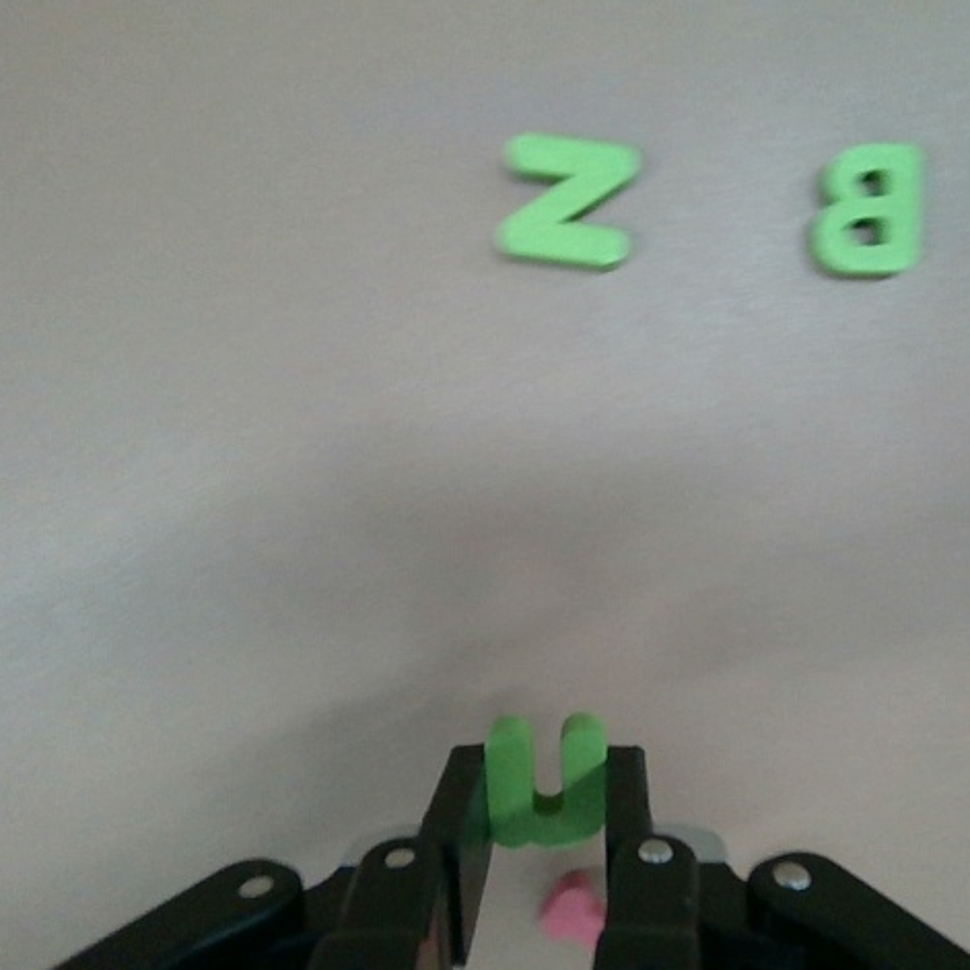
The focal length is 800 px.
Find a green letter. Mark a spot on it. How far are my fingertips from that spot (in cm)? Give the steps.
Where the fingertips would meet: at (546, 787), depth ≈ 16.4 cm
Green letter: at (592, 169), depth ≈ 19.9 cm
Forward = object depth - fingertip depth = 19.9 - 16.4 = 3.5 cm
Right of the fingertips ≈ 0.9 cm
Down from the fingertips ≈ -14.2 cm
Total distance = sqrt(forward^2 + right^2 + down^2) = sqrt(3.5^2 + 0.9^2 + (-14.2)^2) = 14.7 cm
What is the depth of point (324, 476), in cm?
21.3
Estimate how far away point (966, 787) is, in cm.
22.2
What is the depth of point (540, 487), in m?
0.213
